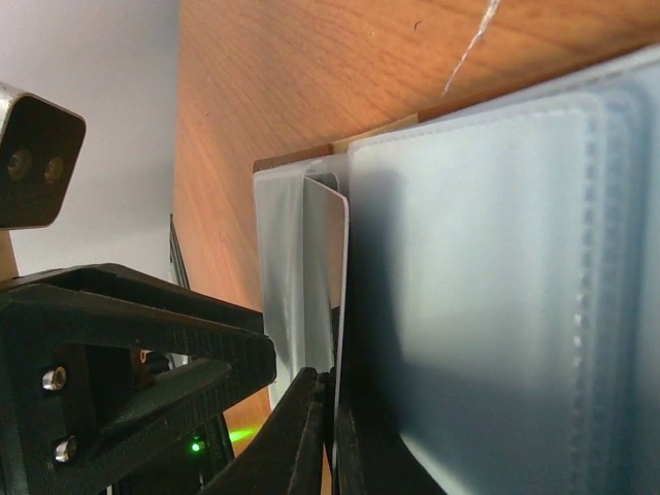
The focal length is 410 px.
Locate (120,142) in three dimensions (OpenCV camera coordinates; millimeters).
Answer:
(-238, -117, 455)

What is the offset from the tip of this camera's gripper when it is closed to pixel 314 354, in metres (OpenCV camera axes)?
(-0.006, 0.000, 0.024)

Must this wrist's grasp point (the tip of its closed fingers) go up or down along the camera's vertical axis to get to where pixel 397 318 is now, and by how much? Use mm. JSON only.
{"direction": "up", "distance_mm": 18}

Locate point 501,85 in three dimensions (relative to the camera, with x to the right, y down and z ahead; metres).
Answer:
(0.028, -0.026, 0.066)

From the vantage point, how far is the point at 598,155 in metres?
0.05

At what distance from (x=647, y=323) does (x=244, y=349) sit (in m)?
0.11

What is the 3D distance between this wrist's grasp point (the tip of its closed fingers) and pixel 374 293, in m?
0.02

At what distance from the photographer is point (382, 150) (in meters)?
0.08

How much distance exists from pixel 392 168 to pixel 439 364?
0.126 feet

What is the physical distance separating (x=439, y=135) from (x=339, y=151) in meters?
0.05

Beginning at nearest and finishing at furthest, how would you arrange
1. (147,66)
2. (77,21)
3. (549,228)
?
(549,228) → (77,21) → (147,66)

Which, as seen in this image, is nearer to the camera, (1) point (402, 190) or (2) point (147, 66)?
(1) point (402, 190)

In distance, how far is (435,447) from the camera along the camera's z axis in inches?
3.02

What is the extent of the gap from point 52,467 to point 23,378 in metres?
0.03

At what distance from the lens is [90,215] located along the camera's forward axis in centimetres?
49.5

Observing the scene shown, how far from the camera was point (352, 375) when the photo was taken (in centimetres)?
8.4

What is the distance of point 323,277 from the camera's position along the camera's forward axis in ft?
0.36

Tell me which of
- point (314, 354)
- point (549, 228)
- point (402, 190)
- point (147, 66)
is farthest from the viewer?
point (147, 66)

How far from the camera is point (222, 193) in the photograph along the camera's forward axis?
244mm

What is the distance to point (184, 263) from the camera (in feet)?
1.36

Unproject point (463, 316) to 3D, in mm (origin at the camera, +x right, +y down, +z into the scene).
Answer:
(22, 12, 66)

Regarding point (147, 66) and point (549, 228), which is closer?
point (549, 228)

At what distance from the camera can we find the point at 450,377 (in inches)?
2.78

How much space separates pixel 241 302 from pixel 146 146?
33.3cm

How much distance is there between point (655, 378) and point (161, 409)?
0.421 ft

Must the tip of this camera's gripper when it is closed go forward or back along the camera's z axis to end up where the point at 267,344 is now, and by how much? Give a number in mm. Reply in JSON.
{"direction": "forward", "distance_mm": 38}

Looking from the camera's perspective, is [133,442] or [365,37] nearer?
[365,37]
